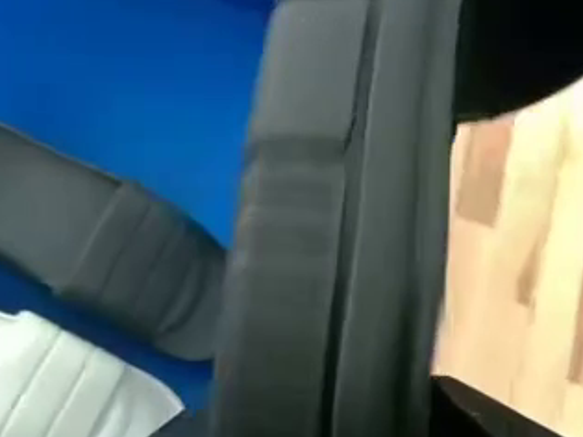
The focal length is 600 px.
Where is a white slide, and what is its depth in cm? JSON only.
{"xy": [2, 391], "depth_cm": 35.7}
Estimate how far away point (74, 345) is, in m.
0.369
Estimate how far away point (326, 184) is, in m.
0.073
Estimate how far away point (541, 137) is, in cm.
59.1
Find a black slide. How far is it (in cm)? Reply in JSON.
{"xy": [73, 223], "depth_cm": 40.7}
